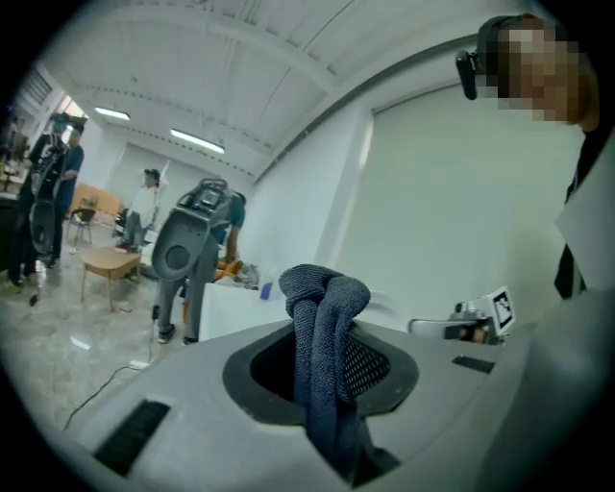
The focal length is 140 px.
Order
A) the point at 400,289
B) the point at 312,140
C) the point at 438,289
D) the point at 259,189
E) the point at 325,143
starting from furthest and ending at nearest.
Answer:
the point at 259,189
the point at 312,140
the point at 325,143
the point at 400,289
the point at 438,289

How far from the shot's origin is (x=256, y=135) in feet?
7.592

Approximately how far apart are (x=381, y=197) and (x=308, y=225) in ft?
1.721

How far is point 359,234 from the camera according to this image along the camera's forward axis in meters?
0.871

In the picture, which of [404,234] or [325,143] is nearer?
[404,234]

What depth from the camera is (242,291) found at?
2.705 ft

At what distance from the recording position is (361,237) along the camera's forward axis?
2.808ft

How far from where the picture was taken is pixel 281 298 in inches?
36.59

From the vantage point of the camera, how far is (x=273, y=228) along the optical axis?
5.356ft

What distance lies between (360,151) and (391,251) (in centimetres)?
85.5

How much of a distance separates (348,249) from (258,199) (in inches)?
106.32

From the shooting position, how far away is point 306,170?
55.58 inches

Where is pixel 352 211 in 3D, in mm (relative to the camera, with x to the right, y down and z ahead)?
(285, -231, 975)

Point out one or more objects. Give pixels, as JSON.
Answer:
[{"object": "cloth", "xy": [325, 288]}]

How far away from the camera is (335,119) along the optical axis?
4.182ft

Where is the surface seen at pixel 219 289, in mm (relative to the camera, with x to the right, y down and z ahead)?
(-526, 257, 732)

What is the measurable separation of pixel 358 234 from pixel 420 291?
47.4 cm

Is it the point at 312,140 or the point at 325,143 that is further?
the point at 312,140
